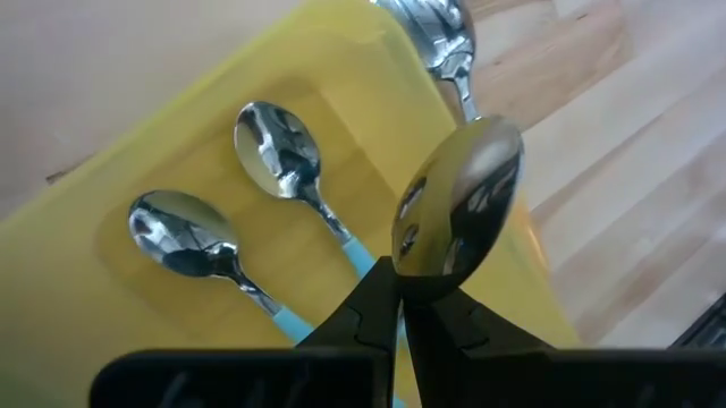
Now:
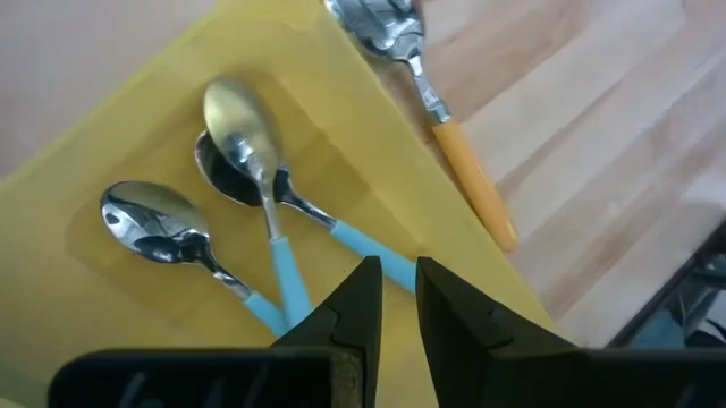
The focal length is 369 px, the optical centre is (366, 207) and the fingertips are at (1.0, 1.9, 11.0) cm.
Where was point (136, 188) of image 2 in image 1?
[171, 198]
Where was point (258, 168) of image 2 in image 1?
[292, 181]
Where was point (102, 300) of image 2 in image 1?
[124, 310]
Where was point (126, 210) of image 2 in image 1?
[161, 220]
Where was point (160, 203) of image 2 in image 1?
[193, 215]
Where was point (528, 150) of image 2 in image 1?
[564, 180]
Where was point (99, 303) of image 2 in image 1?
[120, 312]
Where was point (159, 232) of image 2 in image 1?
[191, 245]
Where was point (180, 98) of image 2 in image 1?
[219, 111]
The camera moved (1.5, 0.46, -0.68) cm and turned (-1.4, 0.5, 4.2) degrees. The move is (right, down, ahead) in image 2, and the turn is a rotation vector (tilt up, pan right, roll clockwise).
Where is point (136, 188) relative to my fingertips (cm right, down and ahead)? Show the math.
Same point in image 1: (171, 198)
Lens distortion: small
Corrected for the turn = (171, 198) rotated by (1.4, -0.5, -4.2) degrees = (166, 203)
Parallax in x = 166 - 136 = 30 px
Pixels from centre = 166 - 366 = -200 px
Depth = (focal length * move right - pixels from centre * move ahead) / parallax = (369 * 1.5 - (-200) * (-0.68)) / 30 = (553.5 - 136) / 30 = 417.5 / 30 = 13.9 cm
Right of the camera = (x - centre x) * depth / focal length = (136 - 366) * 13.9 / 369 = -8.7 cm
Down from the camera = (y - centre y) * depth / focal length = (188 - 207) * 13.9 / 369 = -0.7 cm
From the fingertips = (right, down, depth) - fingertips = (-8.7, -0.7, 13.9) - (1.0, 1.9, 11.0) = (-9.7, -2.6, 2.9) cm
Would closing now pinch that exact spot? no
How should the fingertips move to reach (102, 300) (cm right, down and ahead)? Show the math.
Same point in image 1: (124, 310)
Lens distortion: small
Corrected for the turn = (124, 310) rotated by (1.4, -0.5, -4.2) degrees = (129, 318)
Parallax in x = 129 - 102 = 27 px
Pixels from centre = 129 - 366 = -237 px
Depth = (focal length * move right - pixels from centre * move ahead) / parallax = (369 * 1.5 - (-237) * (-0.68)) / 27 = (553.5 - 161.16) / 27 = 392.34 / 27 = 14.5 cm
Right of the camera ≈ -10.5 cm
Down from the camera ≈ 3.8 cm
From the fingertips = (right, down, depth) - fingertips = (-10.5, 3.8, 14.5) - (1.0, 1.9, 11.0) = (-11.5, 1.9, 3.5) cm
Would closing now pinch that exact spot? no
